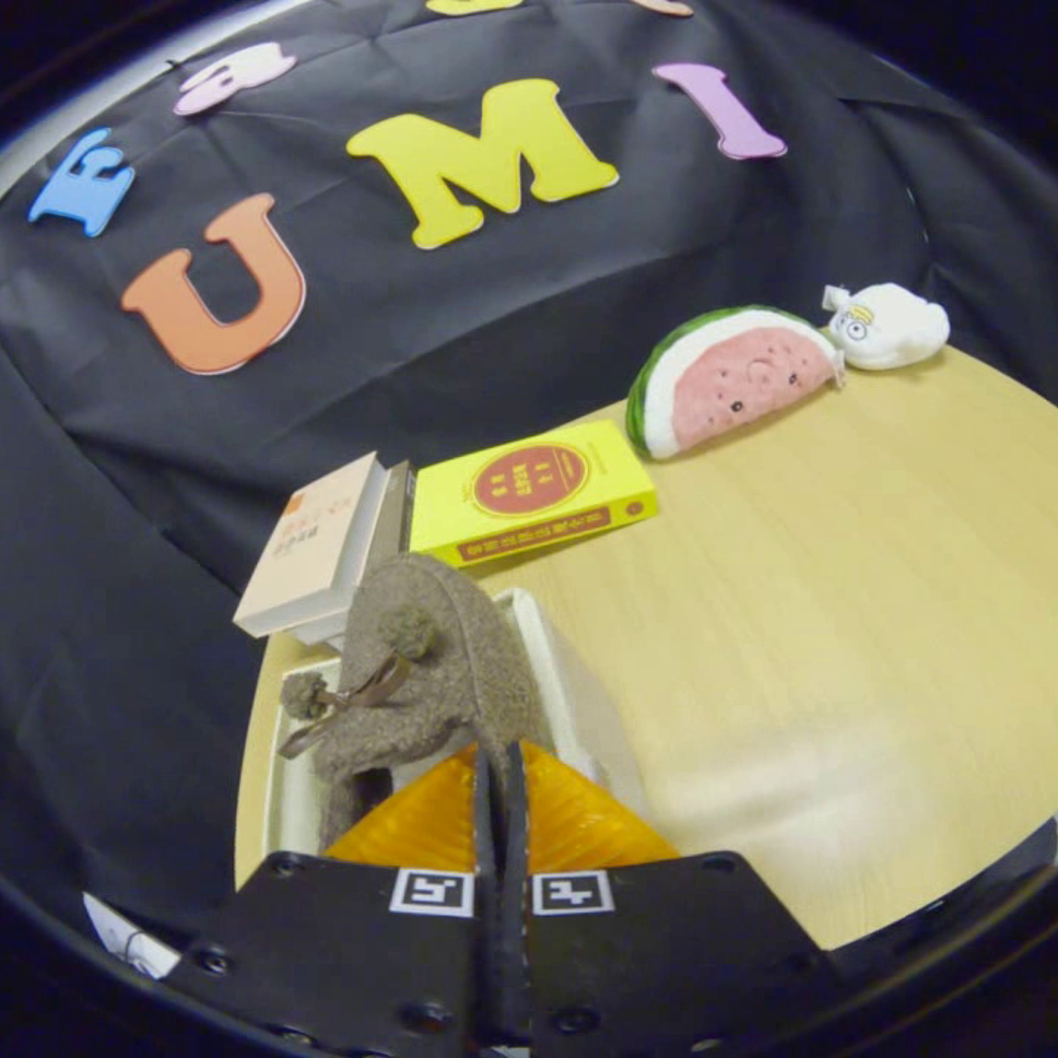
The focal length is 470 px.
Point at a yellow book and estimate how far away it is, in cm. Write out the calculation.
Location: (535, 492)
Endpoints: (411, 522), (641, 465)
Size in pixels = sqrt((641 - 411)^2 + (522 - 465)^2) = 237 px
Physical size: about 26.7 cm
Depth = focal length * physical size / size in pixels = 470 * 26.7 / 237 = 52.9 cm
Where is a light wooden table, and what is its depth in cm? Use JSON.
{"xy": [888, 617], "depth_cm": 28.6}
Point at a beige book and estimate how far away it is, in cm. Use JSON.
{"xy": [315, 551], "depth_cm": 50.8}
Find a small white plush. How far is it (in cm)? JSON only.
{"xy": [888, 324], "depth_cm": 42.4}
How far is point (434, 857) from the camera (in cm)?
7.7
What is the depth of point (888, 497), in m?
0.369
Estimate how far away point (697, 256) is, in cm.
62.6
